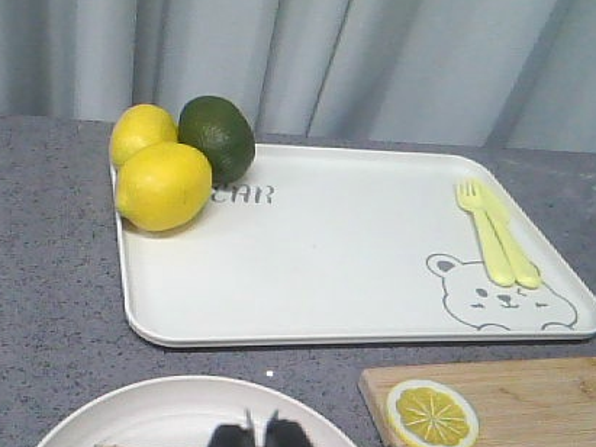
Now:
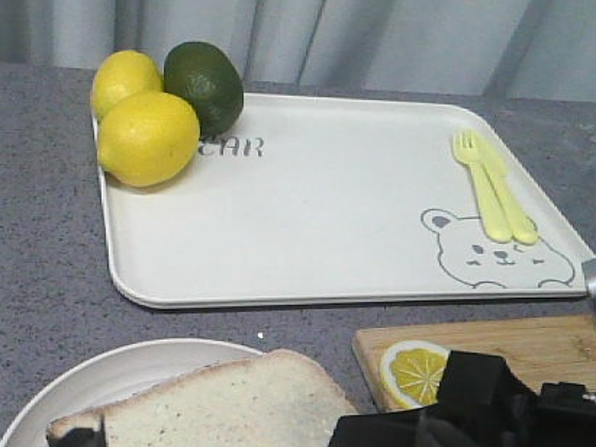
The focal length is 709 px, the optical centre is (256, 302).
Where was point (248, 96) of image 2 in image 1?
[259, 146]
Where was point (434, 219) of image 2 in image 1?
[439, 264]
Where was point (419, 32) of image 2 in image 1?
[424, 86]
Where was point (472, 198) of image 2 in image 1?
[475, 243]
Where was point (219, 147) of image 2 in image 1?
[231, 194]
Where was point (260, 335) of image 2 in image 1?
[269, 374]
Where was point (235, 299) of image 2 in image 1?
[245, 339]
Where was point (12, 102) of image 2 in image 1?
[34, 151]
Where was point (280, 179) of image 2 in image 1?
[289, 224]
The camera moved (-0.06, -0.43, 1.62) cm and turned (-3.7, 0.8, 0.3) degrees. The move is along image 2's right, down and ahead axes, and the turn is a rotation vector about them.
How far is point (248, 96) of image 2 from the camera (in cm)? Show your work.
Match in image 1: (259, 146)
Lens distortion: small
Without the rotation = (259, 146) rotated by (3.7, -0.8, -0.3) degrees = (248, 97)
Disparity in y = 97 - 96 = 1 px, too small to triangulate
Estimated depth: about 64.9 cm
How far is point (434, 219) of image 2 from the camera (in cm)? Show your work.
Match in image 1: (439, 264)
Lens distortion: small
Without the rotation = (439, 264) rotated by (3.7, -0.8, -0.3) degrees = (429, 217)
Disparity in x = 429 - 434 = -5 px, too small to triangulate
Estimated depth: about 57.7 cm
